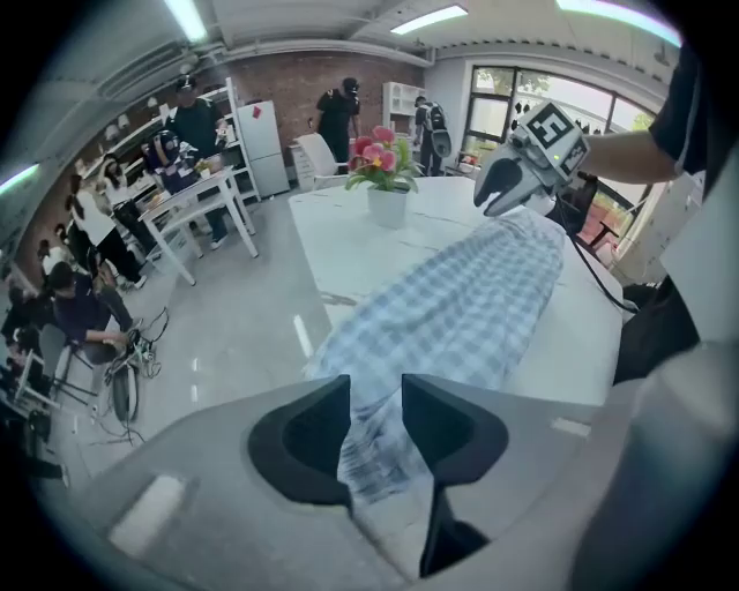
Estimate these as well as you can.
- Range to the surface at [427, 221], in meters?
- I'd estimate 0.329m.
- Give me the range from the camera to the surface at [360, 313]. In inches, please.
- The camera is 6.6in from the surface at [360, 313].
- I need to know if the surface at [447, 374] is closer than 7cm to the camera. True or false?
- False
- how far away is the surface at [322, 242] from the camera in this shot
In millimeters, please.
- Close to 270mm.
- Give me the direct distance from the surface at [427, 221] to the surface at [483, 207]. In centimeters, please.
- approx 22.8cm
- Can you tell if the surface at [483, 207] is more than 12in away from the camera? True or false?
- True
